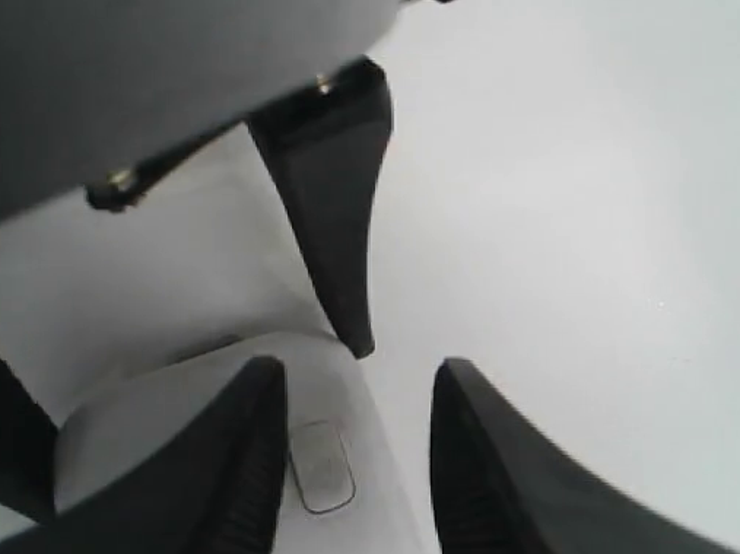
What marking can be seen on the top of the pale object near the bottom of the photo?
It has a thin, dark outline of a rectangle with rounded corners.
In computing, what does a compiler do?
It translates source code written by a programmer into another form, such as machine code, that a computer can run.
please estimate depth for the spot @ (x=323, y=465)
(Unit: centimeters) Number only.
15.8
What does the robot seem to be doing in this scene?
It seems to be reaching its dark fingers toward a pale object, perhaps to press or grasp it.
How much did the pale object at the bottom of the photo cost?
The photo doesn't show what it cost, so there's no way to tell.
